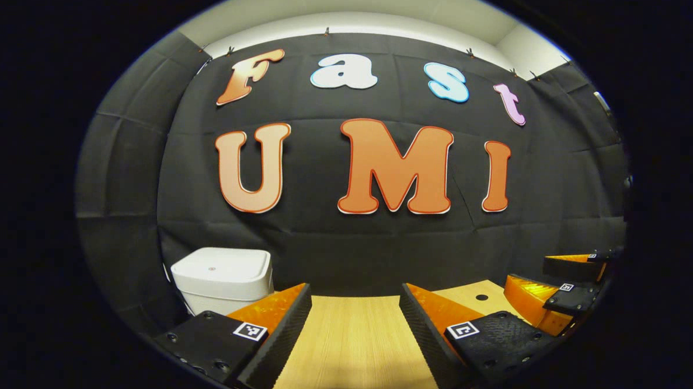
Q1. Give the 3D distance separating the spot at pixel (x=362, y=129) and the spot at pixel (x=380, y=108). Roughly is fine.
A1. roughly 93 mm

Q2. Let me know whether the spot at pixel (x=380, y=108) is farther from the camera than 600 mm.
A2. nope

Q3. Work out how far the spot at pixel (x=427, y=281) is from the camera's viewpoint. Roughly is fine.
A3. roughly 503 mm

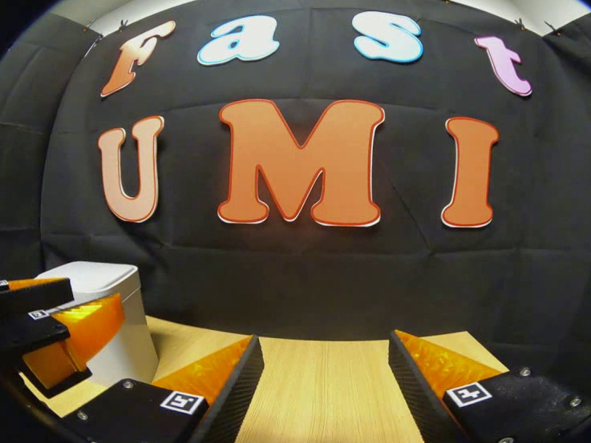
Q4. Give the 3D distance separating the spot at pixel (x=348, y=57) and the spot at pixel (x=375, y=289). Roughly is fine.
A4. roughly 677 mm

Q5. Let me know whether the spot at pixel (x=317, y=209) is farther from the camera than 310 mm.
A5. yep

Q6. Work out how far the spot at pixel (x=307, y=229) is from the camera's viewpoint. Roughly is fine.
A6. roughly 599 mm

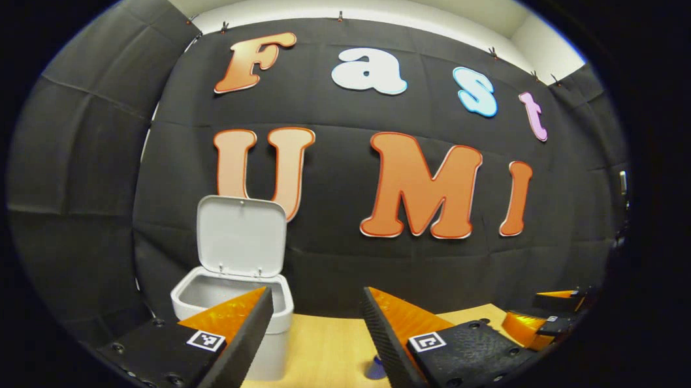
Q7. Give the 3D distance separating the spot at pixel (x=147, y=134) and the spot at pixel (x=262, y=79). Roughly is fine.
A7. roughly 508 mm

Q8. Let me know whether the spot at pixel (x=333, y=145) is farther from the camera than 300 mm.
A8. yep

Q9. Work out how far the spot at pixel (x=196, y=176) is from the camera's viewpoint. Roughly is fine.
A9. roughly 581 mm

